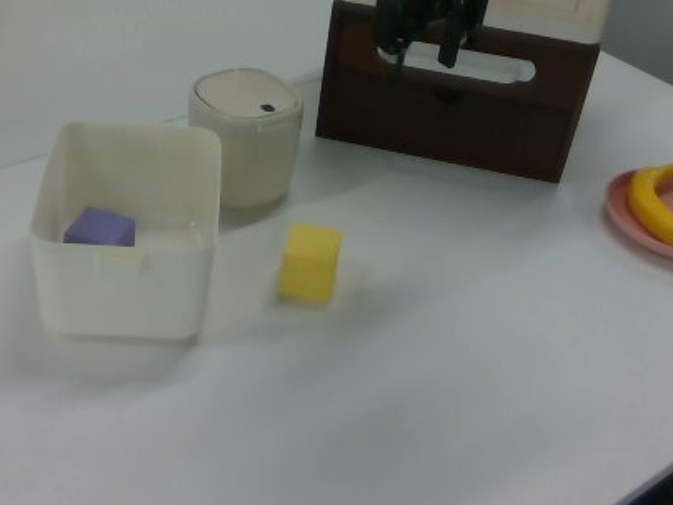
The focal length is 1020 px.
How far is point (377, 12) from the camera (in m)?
1.020
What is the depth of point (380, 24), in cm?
102.1
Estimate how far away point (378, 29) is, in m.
1.034
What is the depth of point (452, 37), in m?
1.095
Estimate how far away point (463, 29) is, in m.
1.081
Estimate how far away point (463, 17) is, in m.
1.062
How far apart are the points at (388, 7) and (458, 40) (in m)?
0.122
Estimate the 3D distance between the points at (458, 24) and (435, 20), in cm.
3.1
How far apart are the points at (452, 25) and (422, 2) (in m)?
0.084
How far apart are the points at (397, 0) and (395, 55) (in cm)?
7.1
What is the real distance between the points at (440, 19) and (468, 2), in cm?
5.5
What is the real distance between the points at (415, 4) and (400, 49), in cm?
4.9
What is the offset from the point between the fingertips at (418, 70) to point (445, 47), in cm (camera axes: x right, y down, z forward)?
3.1, -2.7, 1.1
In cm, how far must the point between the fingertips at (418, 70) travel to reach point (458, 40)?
5.3
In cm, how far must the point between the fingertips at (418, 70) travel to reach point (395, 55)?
5.8
